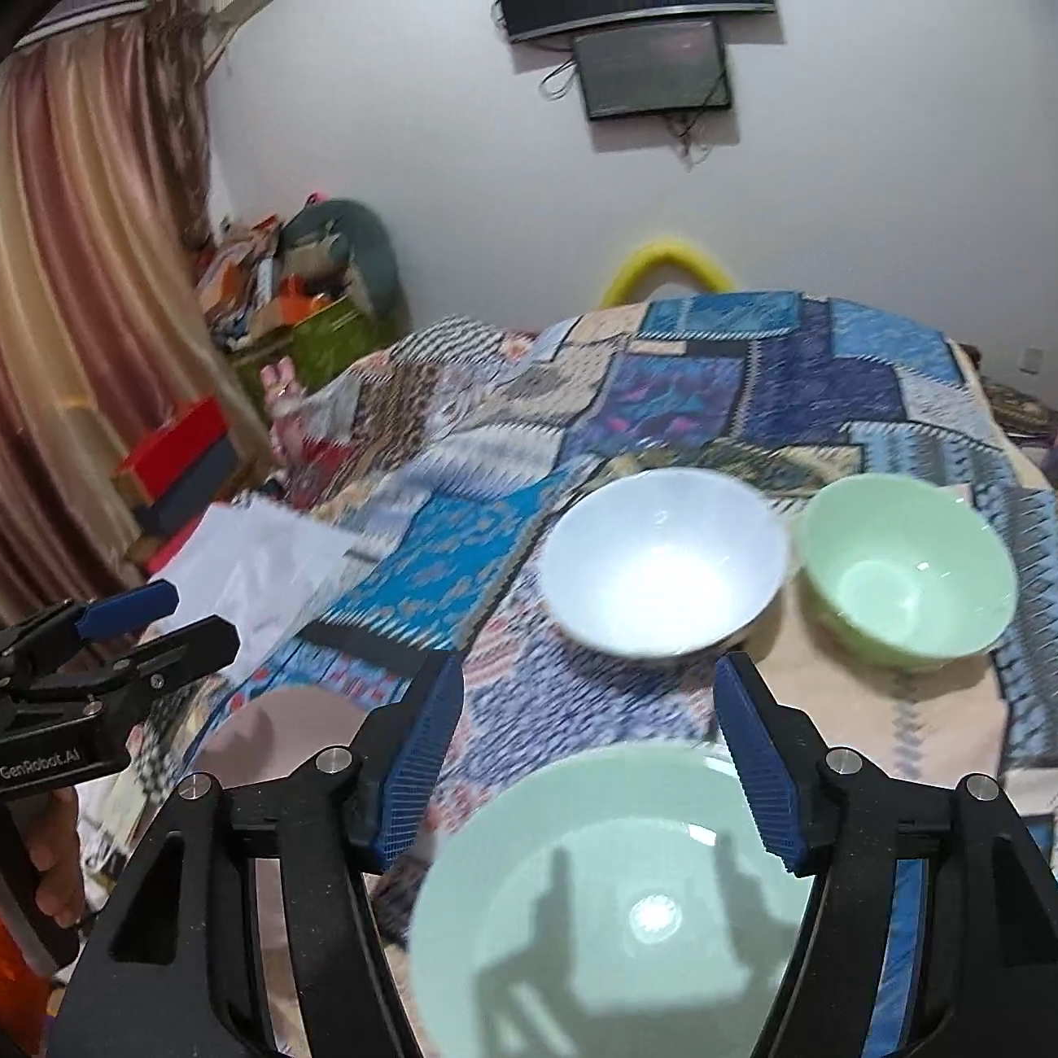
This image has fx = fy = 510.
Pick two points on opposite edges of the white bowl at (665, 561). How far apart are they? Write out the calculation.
True size ≈ 13.8 cm
Edge pixels: (544, 604), (784, 523)
Size in pixels = √((784 - 544)² + (604 - 523)²) = 253 px
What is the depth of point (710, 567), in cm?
30.3
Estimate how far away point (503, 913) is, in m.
0.169
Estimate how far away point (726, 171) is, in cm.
102.4
